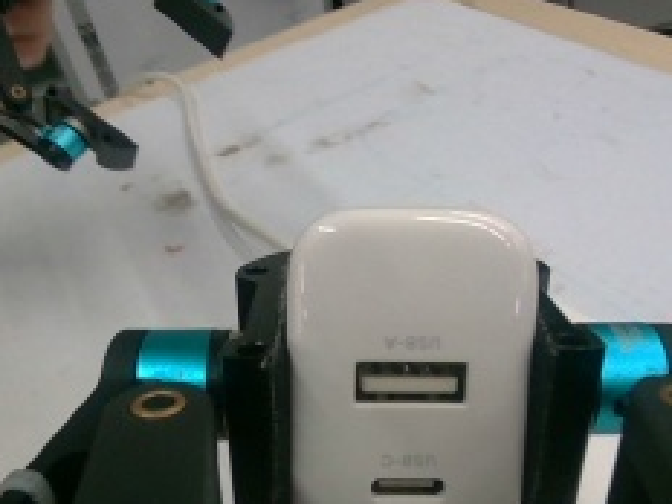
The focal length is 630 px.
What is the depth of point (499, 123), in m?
0.429
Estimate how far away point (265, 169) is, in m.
0.436
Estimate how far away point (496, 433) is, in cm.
9.1
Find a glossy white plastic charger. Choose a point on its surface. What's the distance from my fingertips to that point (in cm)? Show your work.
Where the fingertips would meet: at (384, 372), depth ≈ 11.2 cm
Glossy white plastic charger: at (409, 409), depth ≈ 9.1 cm
Ahead = object depth − fingertip depth = 9.1 − 11.2 = -2.1 cm
Right of the fingertips ≈ 0.2 cm
Down from the fingertips ≈ 0.4 cm
Total distance = √(ahead² + right² + down²) = √((-2.1)² + 0.2² + 0.4²) = 2.1 cm
